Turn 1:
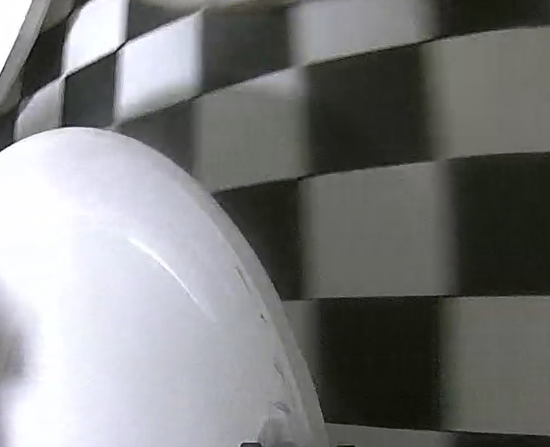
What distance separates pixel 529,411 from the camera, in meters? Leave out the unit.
0.134
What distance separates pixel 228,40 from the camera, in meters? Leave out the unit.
0.205
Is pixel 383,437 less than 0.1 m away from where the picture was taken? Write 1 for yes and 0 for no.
0
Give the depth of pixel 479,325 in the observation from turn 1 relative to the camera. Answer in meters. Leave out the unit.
0.146
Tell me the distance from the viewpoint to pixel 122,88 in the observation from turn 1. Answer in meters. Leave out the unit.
0.234
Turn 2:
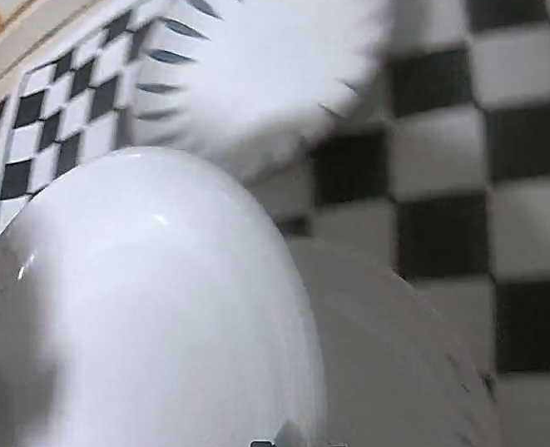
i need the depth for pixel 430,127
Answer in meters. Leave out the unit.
0.228
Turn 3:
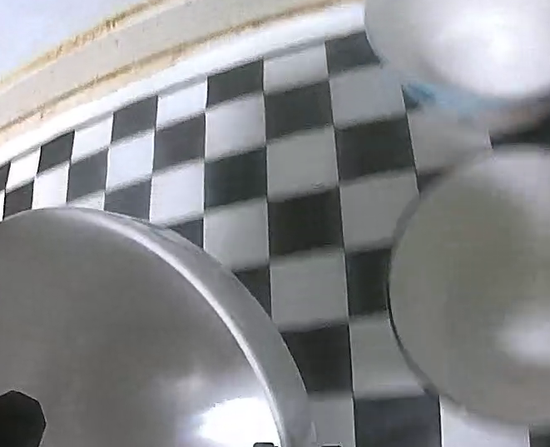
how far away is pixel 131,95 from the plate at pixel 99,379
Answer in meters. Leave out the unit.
0.299
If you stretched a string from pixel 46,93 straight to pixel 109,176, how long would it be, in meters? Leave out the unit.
0.134
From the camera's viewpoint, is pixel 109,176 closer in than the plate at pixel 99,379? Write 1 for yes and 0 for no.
0
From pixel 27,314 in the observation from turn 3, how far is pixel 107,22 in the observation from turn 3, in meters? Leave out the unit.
0.308
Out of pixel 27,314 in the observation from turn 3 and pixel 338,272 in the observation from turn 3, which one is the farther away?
pixel 338,272 in the observation from turn 3
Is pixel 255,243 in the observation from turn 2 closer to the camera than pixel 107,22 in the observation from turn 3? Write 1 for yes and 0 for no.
1
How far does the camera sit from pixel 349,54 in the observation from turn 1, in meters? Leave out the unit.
0.177
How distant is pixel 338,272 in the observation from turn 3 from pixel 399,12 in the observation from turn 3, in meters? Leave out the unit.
0.152
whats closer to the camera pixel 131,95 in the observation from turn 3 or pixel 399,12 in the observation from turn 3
pixel 399,12 in the observation from turn 3
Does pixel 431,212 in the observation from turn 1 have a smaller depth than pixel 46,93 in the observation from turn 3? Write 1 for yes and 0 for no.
1
